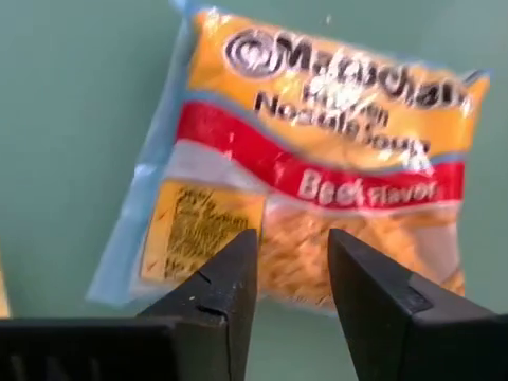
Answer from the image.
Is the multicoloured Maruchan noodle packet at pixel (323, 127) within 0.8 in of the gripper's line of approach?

no

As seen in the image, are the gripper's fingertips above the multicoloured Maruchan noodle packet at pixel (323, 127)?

no

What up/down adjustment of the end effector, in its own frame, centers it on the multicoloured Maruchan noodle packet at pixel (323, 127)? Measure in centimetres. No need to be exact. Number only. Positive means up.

3

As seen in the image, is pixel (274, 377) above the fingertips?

no

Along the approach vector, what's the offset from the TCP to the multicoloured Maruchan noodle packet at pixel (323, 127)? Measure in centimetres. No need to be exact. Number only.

3

